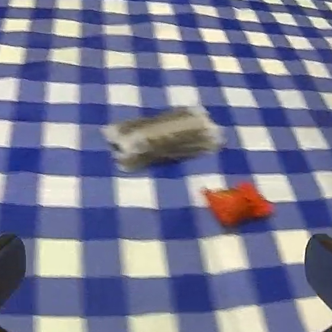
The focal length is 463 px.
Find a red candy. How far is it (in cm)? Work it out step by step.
Pixel: (238, 206)
Opposite edges: (235, 186), (242, 223)
Size in the image = √((242 − 235)² + (223 − 186)²) = 38 px
Actual size ≈ 2.8 cm
Distance from the camera = focal length × actual size / size in the image = 463 × 2.8 / 38 = 34.1 cm
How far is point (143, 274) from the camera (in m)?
0.285
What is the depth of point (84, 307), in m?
0.260
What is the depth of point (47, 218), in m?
0.305
